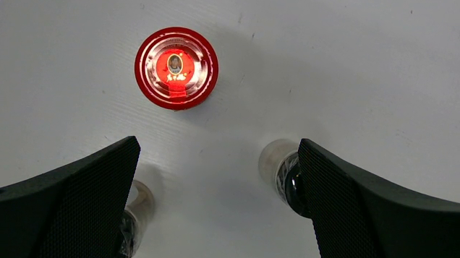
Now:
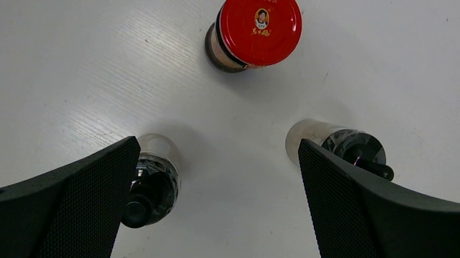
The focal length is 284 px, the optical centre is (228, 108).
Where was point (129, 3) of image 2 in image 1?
[82, 59]
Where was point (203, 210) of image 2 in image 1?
[185, 247]
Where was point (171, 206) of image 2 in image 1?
[127, 255]
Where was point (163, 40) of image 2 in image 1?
[120, 88]
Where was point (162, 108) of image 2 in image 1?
hidden
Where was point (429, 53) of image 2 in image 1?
[398, 50]
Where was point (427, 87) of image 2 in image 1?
[403, 85]
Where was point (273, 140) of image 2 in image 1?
[244, 166]
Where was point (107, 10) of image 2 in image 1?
[63, 70]
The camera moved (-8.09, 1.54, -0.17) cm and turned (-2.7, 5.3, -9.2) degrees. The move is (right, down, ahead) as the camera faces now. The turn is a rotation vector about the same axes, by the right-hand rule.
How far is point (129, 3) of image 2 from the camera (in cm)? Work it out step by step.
In image 1: (82, 59)
Lens distortion: small
Without the rotation = (82, 59) rotated by (2.7, -5.3, 9.2) degrees = (57, 16)
Disparity in x = 57 - 129 = -72 px
Pixels from centre = 57 - 228 = -171 px
Depth = (focal length × move right - pixels from centre × move ahead) / disparity = (284 × (-8.09) - (-171) × (-0.17)) / (-72) = (-2297.56 - 29.07) / (-72) = -2326.63 / (-72) = 32.3 cm
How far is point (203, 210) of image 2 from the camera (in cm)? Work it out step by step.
In image 1: (185, 247)
Lens distortion: small
Without the rotation = (185, 247) rotated by (2.7, -5.3, 9.2) degrees = (138, 223)
Disparity in x = 138 - 203 = -65 px
Pixels from centre = 138 - 228 = -90 px
Depth = (focal length × move right - pixels from centre × move ahead) / disparity = (284 × (-8.09) - (-90) × (-0.17)) / (-65) = (-2297.56 - 15.3) / (-65) = -2312.86 / (-65) = 35.6 cm
